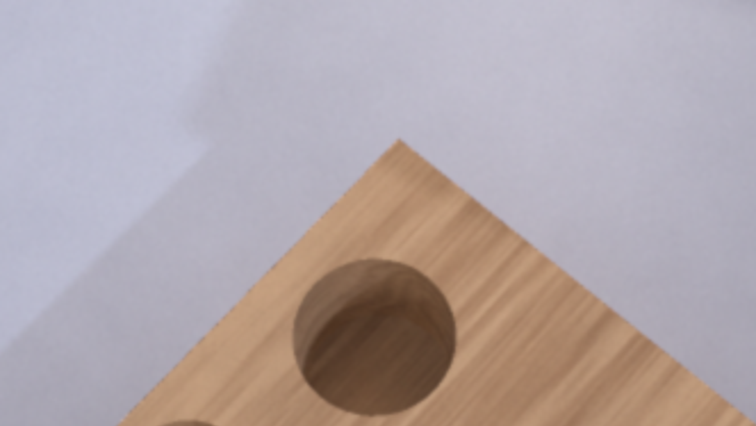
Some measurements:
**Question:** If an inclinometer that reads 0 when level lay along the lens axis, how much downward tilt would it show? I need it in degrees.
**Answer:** 68 deg

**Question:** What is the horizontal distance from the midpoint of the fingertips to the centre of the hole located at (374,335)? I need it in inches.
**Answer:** 3 inches

